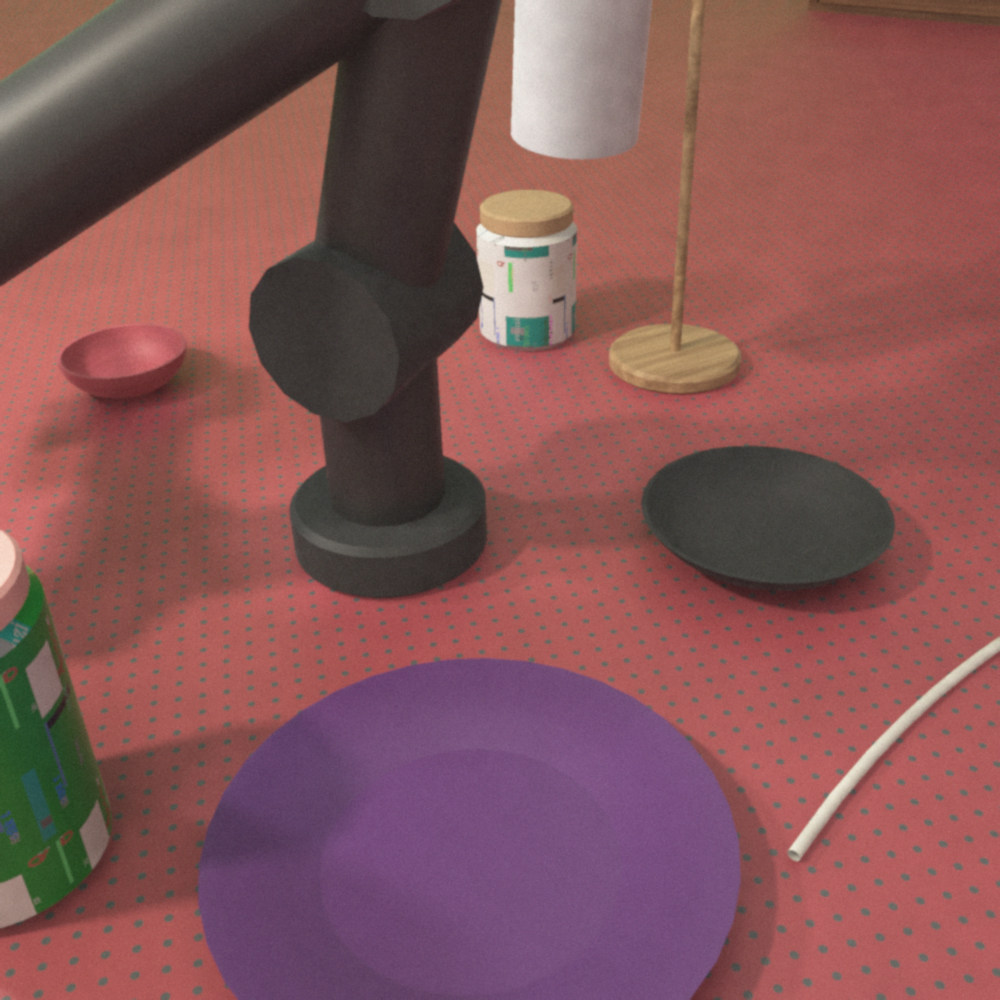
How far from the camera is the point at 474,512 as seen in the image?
2.119 ft

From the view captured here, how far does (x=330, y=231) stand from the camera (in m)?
0.544

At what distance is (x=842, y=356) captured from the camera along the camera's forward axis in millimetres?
878

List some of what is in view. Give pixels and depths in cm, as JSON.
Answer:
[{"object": "bowl", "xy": [767, 517], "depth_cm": 68.7}]

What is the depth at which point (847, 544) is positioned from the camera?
0.654 m

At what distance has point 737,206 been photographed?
3.863 ft

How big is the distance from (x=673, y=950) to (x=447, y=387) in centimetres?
50.5

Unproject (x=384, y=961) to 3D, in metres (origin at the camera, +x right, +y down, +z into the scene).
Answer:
(-0.045, 0.179, 0.438)

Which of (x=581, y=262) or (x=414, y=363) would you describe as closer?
(x=414, y=363)

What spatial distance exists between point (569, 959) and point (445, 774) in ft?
0.360

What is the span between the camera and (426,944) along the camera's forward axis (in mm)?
443

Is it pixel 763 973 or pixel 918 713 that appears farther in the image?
pixel 918 713

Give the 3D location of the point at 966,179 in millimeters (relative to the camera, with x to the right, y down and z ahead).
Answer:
(510, -351, 1234)

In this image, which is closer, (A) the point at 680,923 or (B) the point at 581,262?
(A) the point at 680,923

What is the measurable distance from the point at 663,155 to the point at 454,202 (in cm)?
85.8

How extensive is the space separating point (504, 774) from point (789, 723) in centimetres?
14.2

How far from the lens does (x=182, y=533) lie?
0.695 m

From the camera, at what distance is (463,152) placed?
530mm
